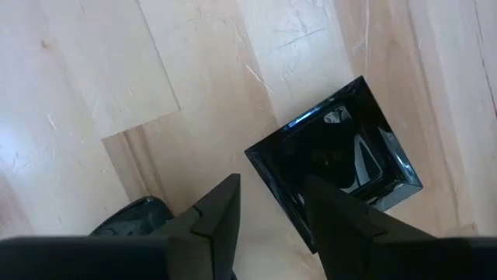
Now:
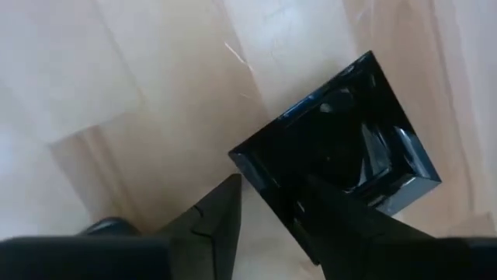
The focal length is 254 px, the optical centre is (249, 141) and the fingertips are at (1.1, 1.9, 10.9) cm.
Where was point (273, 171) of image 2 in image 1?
[280, 169]
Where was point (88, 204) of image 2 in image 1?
[127, 188]
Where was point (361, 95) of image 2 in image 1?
[354, 110]
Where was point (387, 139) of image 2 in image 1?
[377, 149]
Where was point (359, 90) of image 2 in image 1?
[353, 106]
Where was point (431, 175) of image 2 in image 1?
[415, 181]
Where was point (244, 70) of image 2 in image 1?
[260, 87]
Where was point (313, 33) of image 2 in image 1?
[317, 60]
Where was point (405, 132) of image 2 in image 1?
[391, 143]
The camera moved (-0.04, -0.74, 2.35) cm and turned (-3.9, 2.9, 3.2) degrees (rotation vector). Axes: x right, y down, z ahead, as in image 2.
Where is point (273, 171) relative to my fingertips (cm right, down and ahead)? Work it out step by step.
Same point in image 1: (280, 169)
Lens distortion: small
With the camera's turn undone = (280, 169) rotated by (3.9, -2.9, -3.2) degrees = (268, 150)
Parallax in y = 150 - 171 = -21 px
Pixels from centre = 150 - 141 = 9 px
Depth = (focal length * move down - pixels from centre * move ahead) / parallax = (254 * (-0.74) - 9 * 2.35) / (-21) = (-187.96 - 21.15) / (-21) = -209.11 / (-21) = 10.0 cm
Right of the camera = (x - centre x) * depth / focal length = (273 - 249) * 10.0 / 254 = 0.9 cm
Down from the camera = (y - centre y) * depth / focal length = (171 - 141) * 10.0 / 254 = 1.2 cm
Offset = (right, down, depth) - fingertips = (0.9, 1.2, 10.0) - (1.1, 1.9, 10.9) = (-0.2, -0.7, -0.9) cm
Between the fingers? maybe
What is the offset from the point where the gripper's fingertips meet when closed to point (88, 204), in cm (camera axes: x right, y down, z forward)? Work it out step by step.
Same point in image 1: (127, 188)
Lens distortion: small
With the camera's turn undone = (127, 188) rotated by (3.9, -2.9, -3.2) degrees = (115, 178)
Parallax in x = 115 - 88 = 27 px
Pixels from centre = 115 - 249 = -134 px
Depth = (focal length * move right - pixels from centre * move ahead) / parallax = (254 * (-0.04) - (-134) * 2.35) / 27 = (-10.16 - (-314.9)) / 27 = 304.74 / 27 = 11.3 cm
Right of the camera = (x - centre x) * depth / focal length = (88 - 249) * 11.3 / 254 = -7.2 cm
Down from the camera = (y - centre y) * depth / focal length = (204 - 141) * 11.3 / 254 = 2.8 cm
Offset = (right, down, depth) - fingertips = (-7.2, 2.8, 11.3) - (1.1, 1.9, 10.9) = (-8.3, 0.9, 0.4) cm
Between the fingers? no
